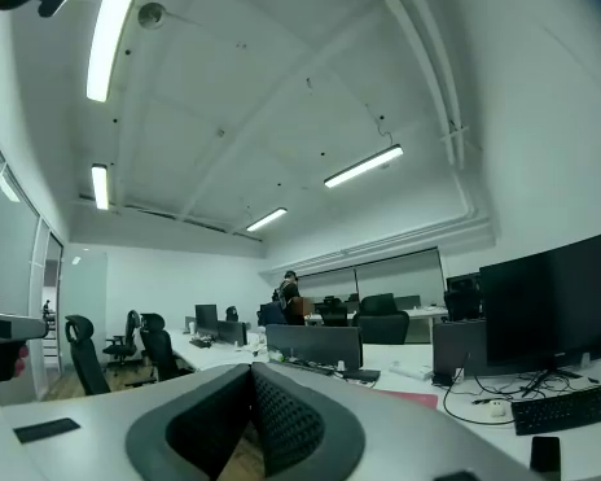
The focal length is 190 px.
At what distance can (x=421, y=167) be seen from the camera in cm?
350.3

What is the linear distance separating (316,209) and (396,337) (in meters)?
3.74

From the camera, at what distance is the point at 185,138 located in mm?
2412

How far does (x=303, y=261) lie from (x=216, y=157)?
2.79m

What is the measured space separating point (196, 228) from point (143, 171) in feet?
6.68

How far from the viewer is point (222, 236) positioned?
16.472ft

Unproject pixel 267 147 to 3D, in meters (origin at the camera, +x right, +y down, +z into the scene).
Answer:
(-0.462, -1.449, 2.908)

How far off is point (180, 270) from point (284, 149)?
10.872 feet

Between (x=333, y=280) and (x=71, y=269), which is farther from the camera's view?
(x=333, y=280)

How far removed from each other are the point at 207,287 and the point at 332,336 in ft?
13.03

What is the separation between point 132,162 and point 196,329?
2957 millimetres

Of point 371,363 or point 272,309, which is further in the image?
point 272,309

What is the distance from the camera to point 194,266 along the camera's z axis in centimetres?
413.9

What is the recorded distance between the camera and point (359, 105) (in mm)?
2409

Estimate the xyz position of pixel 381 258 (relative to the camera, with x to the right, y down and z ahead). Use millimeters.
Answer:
(1666, 344, 4026)

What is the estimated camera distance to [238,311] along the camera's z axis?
4647 millimetres

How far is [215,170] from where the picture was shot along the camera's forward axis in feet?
9.62

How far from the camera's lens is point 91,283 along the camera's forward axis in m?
2.29

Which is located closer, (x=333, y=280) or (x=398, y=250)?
(x=398, y=250)

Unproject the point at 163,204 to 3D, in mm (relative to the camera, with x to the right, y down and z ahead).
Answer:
(-2971, -896, 3686)

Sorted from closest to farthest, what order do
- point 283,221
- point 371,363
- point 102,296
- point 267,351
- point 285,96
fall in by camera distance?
point 371,363, point 267,351, point 285,96, point 102,296, point 283,221

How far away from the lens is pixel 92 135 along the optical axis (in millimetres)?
1731

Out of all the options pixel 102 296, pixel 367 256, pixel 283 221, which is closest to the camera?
pixel 102 296
